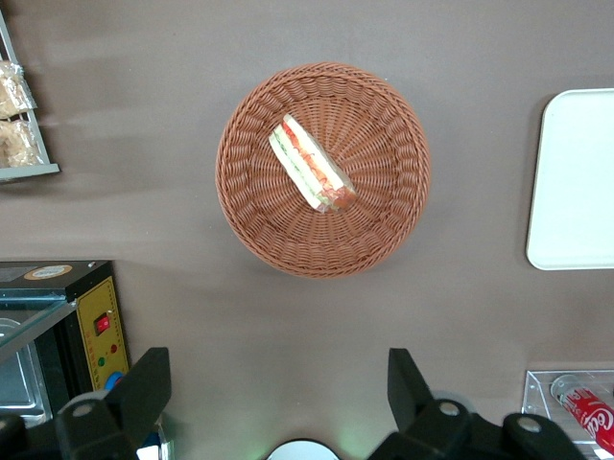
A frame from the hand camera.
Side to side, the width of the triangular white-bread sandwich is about 5.5 centimetres.
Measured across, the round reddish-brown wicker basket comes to 29.3 centimetres.
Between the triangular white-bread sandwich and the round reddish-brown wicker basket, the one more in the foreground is the triangular white-bread sandwich.
